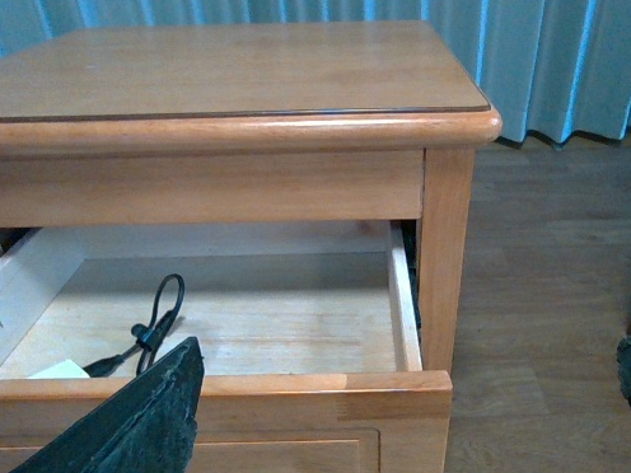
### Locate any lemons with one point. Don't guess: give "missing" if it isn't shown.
missing

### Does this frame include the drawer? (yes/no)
yes

